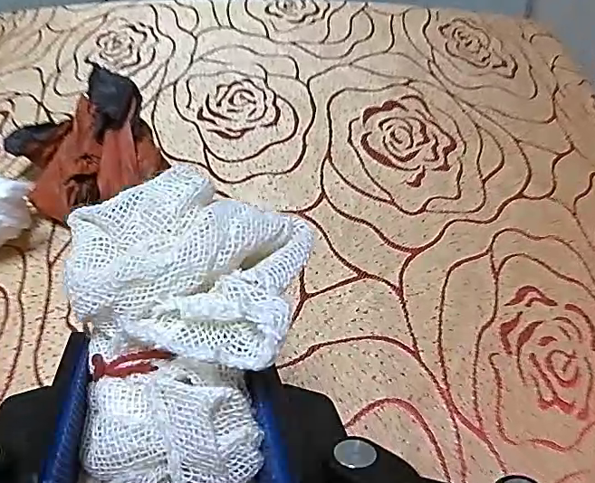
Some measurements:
Q1. How far is the point at [64, 15] from the bench at pixel [489, 182] in mm? Roughly is fine.
A1. Straight line: 348 mm.

Q2. camera to the point at [315, 100] distance pls
(Unit: mm) Roughly is fine.
A2. Roughly 322 mm.

Q3. What distance is the bench at pixel [489, 182] from the camera at in mm? Roughly is fine.
A3. Its depth is about 278 mm.

Q4. Is the point at [64, 15] nearer to the point the photo was taken from than the point at [465, 436]?
A4. Nope.

